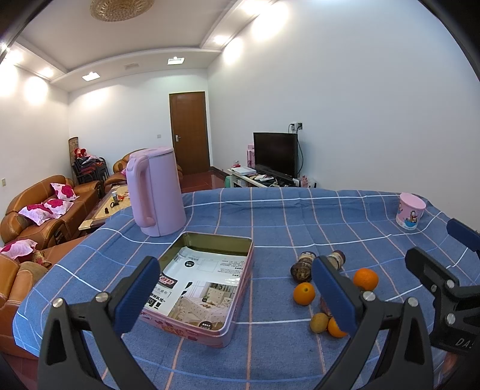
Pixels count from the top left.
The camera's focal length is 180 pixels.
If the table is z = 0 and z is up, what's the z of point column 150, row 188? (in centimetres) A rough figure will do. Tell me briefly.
Its height is 13 centimeters.
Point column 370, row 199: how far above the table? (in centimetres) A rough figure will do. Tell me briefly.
Its height is 5 centimeters.
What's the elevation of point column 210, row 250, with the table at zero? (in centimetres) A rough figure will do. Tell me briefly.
Its height is 0 centimeters.
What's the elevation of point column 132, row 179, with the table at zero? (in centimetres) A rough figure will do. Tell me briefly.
Its height is 17 centimeters.
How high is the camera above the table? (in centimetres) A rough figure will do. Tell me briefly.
The camera is at 24 centimeters.
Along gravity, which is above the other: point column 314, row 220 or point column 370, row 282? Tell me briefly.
It's point column 370, row 282.
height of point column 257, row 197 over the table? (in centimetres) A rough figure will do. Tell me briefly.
Its height is 5 centimeters.
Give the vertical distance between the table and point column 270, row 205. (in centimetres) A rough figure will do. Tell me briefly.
It's 3 centimeters up.
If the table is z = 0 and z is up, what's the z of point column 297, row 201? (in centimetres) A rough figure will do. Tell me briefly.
Its height is 4 centimeters.
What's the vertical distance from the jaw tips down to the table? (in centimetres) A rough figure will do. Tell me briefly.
The drop is 15 centimeters.
